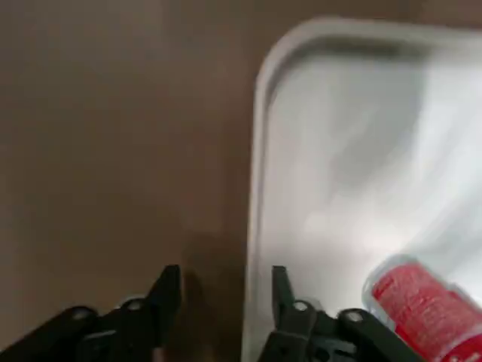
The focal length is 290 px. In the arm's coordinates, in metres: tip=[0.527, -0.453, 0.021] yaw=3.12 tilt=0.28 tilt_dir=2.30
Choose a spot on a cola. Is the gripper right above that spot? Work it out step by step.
Cola: pixel (422, 309)
Where the gripper would land: (221, 255)
Error right in the image ~ 0.112 m
Error up in the image ~ -0.026 m
Image right, in the arm's axes = (cos(yaw), sin(yaw)) = (cos(3.12), sin(3.12)) = (-1.000, 0.022)
Image up, in the arm's axes = (-sin(yaw), cos(yaw)) = (-0.022, -1.000)
Move = error right * image right + error up * image up = 0.112 * (-1.000, 0.022) + (-0.026) * (-0.022, -1.000) = (-0.111, 0.028) m
Goal = tip + move = (0.527, -0.453) + (-0.111, 0.028) = (0.416, -0.425) m
Distance to move = sqrt((-0.111)**2 + 0.028**2) = 0.114 m
Lined up (within 0.02 m)? 0.114 >= 0.02, so no
